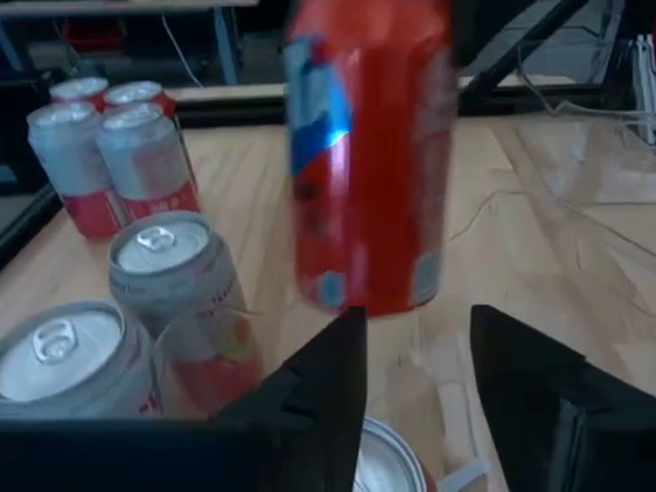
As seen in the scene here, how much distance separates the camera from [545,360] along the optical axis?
71mm

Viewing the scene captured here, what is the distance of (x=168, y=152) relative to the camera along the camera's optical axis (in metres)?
0.413

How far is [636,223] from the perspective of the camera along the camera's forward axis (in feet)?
1.361

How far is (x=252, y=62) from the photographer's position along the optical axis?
11.537 ft

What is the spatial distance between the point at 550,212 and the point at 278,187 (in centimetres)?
30.6

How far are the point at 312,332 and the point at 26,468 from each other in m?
0.314

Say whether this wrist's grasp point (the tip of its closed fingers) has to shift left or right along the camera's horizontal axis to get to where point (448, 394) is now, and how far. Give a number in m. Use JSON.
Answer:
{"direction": "right", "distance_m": 0.061}

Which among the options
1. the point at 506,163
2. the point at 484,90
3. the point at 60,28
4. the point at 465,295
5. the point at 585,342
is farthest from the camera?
the point at 60,28

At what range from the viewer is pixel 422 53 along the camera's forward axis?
0.136 metres

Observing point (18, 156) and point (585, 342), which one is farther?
point (18, 156)

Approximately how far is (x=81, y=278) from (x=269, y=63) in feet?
11.053

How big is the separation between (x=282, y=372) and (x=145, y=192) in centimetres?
37.5

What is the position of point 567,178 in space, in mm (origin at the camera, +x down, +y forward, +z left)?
(-80, 491, -281)

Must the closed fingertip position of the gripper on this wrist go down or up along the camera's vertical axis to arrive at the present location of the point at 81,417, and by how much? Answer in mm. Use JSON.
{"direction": "down", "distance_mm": 49}

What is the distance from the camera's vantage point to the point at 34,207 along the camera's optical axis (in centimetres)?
51.4

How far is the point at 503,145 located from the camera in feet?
1.863

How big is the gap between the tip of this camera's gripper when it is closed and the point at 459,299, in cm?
26.8

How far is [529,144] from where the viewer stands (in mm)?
565

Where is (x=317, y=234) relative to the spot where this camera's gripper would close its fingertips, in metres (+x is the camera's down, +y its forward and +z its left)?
(-0.024, 0.059, 0.025)

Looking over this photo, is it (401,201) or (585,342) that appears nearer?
(401,201)

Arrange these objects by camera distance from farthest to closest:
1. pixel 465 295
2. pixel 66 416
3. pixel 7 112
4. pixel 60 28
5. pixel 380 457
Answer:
1. pixel 60 28
2. pixel 7 112
3. pixel 465 295
4. pixel 66 416
5. pixel 380 457

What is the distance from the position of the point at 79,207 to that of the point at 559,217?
1.545 feet

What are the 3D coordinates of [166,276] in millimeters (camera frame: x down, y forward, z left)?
(16, 243, 85)

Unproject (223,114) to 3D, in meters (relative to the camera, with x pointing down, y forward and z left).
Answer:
(-0.200, 0.690, 0.156)

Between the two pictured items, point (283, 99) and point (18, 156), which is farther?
point (18, 156)

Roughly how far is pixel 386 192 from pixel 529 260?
0.291 metres

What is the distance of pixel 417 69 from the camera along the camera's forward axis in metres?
0.137
